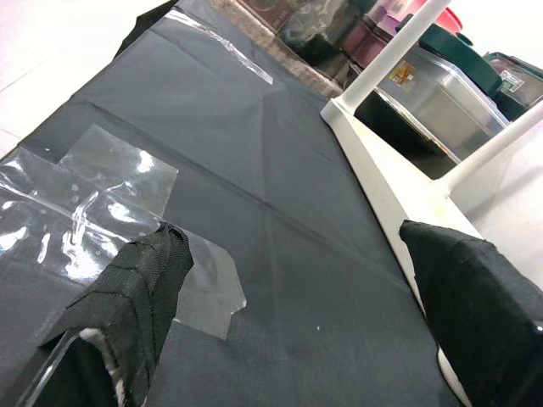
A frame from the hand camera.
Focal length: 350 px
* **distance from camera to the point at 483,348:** 6.9 centimeters
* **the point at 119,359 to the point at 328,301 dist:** 18.0 centimeters
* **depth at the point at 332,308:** 22.5 centimeters
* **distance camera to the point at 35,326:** 10.9 centimeters
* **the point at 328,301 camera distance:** 22.7 centimeters
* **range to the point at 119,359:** 6.3 centimeters
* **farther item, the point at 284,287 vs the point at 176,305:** the point at 284,287
